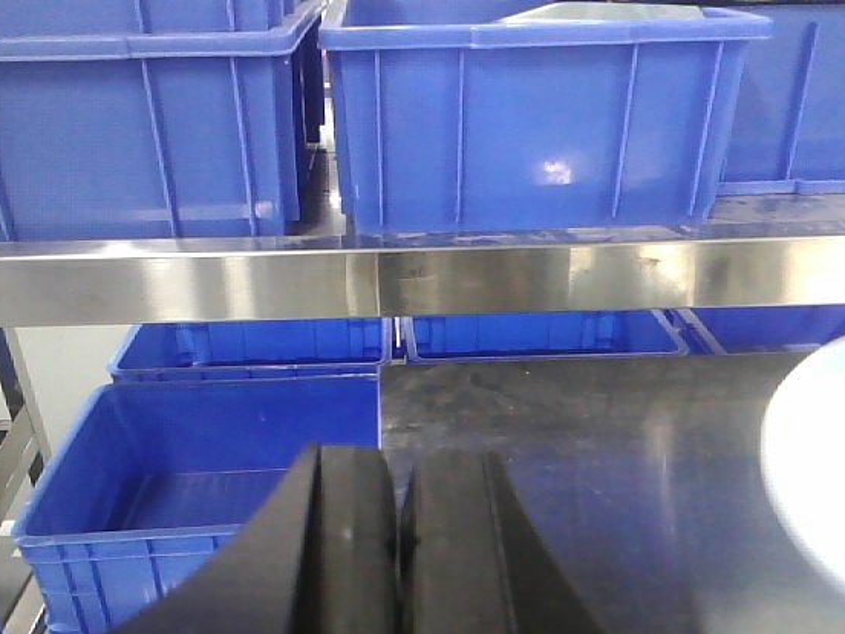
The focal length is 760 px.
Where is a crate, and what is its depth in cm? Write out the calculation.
Position in the image: (479, 123)
Edges: (336, 116), (730, 116)
Apparent size = 730 - 336 = 394 px
True size ≈ 31.8 cm
Depth = focal length * true size / apparent size = 760 * 31.8 / 394 = 61.3 cm
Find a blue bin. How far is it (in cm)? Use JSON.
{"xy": [571, 333], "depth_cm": 138.0}
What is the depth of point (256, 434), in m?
1.17
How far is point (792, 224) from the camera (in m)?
0.63
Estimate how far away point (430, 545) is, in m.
0.09
